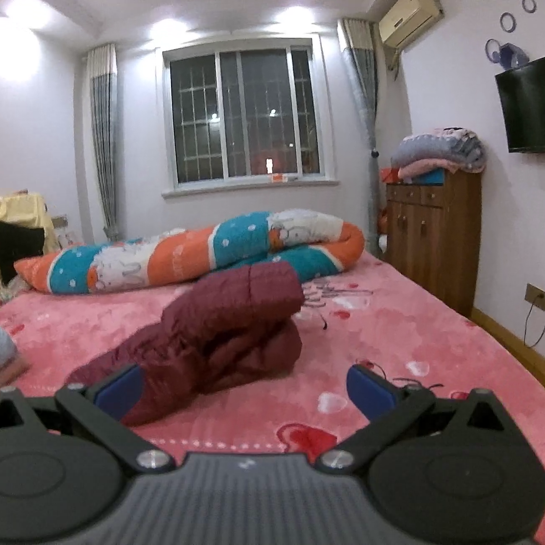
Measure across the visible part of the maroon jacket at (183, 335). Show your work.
Real size: about 15.4 cm
Edges: (172, 302), (204, 393)
Size in pixels = sqrt((204 - 172)^2 + (393 - 302)^2) = 96 px
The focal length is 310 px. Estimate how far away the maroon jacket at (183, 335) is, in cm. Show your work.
Depth = focal length * real size / size in pixels = 310 * 15.4 / 96 = 49.7 cm
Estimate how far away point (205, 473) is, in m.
0.051
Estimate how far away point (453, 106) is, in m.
1.355
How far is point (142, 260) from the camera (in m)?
1.039
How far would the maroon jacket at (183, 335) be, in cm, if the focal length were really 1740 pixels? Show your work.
Depth = focal length * real size / size in pixels = 1740 * 15.4 / 96 = 279.1 cm
